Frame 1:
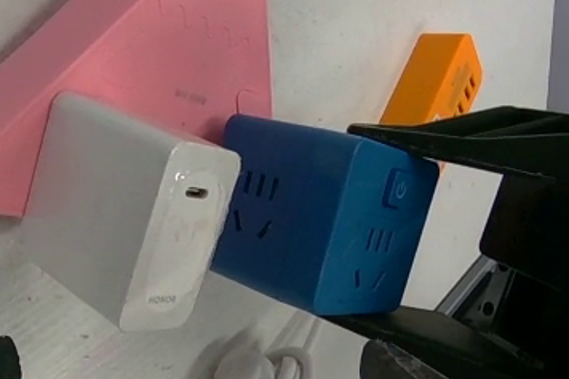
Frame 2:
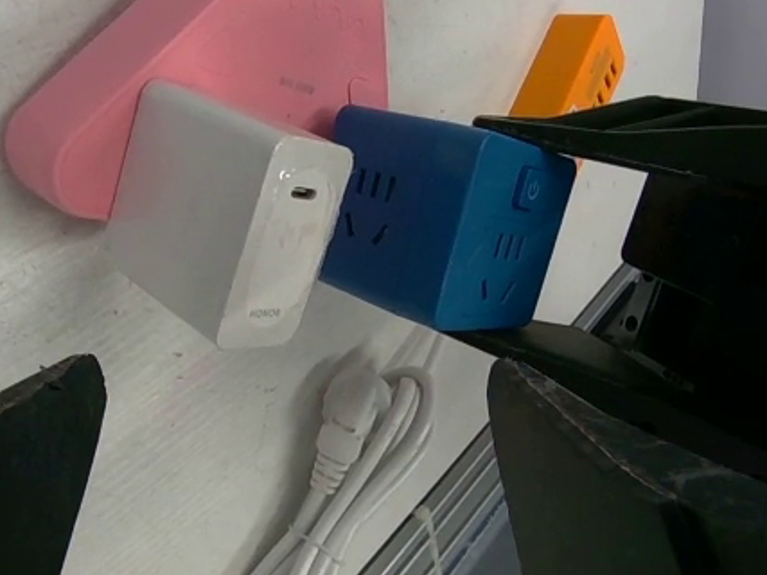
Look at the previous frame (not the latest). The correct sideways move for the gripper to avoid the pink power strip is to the right.
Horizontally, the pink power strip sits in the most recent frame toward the left.
